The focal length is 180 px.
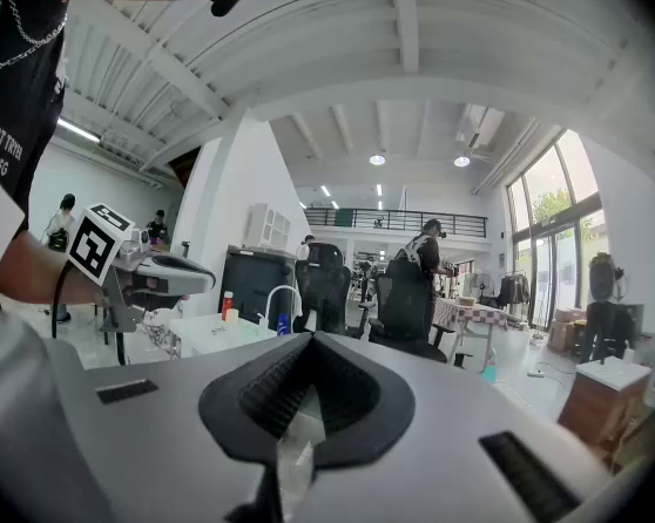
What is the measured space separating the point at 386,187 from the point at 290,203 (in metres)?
4.70

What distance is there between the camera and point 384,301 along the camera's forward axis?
165.5 cm

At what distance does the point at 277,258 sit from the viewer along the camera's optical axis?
140.3 centimetres

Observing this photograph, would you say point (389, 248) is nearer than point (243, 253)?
No

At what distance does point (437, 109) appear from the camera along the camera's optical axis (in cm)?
368.5

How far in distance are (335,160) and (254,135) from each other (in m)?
6.51

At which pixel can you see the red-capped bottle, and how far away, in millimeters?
(227, 303), 1155 millimeters

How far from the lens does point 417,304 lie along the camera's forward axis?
1540 millimetres

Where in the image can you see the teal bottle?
[488,373]

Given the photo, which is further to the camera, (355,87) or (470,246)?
(470,246)

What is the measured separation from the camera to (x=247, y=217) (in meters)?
2.68

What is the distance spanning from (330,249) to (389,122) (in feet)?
19.91

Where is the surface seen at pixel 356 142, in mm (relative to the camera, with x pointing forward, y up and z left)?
(6172, 4750, -1228)

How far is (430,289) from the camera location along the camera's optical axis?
4.985 feet

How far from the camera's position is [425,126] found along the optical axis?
4445 mm

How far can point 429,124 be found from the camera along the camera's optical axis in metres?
4.36

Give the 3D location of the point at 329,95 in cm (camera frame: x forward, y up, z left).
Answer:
(111.0, 137.2, -3.9)

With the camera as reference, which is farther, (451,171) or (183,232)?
(451,171)

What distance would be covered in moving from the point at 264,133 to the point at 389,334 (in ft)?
12.22
